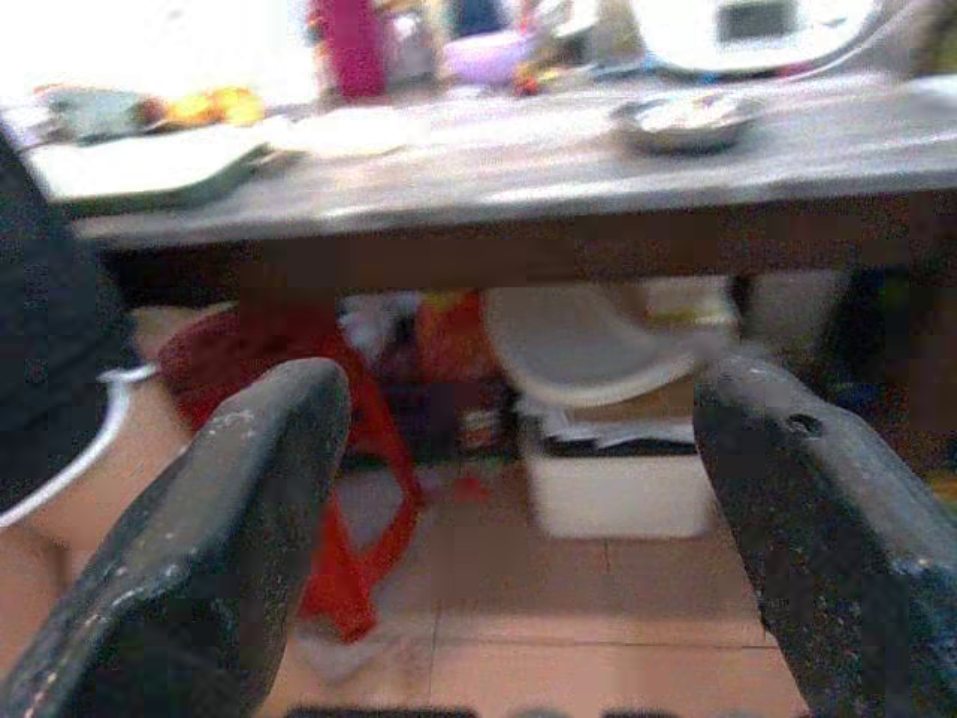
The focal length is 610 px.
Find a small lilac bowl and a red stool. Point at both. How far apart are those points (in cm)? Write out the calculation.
Small lilac bowl: pixel (480, 59), depth ≈ 85.5 cm
Red stool: pixel (225, 352), depth ≈ 81.8 cm
Gap in the image plane ≈ 53.6 cm
Depth gap = 85.5 − 81.8 = 3.7 cm
Distance = √(gap in the image plane² + depth gap²) = √(53.6² + 3.7²) = 53.7 cm
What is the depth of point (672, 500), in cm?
93.8
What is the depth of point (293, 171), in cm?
62.1
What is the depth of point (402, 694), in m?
0.845
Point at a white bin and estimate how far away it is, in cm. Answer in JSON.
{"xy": [630, 497], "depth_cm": 94.1}
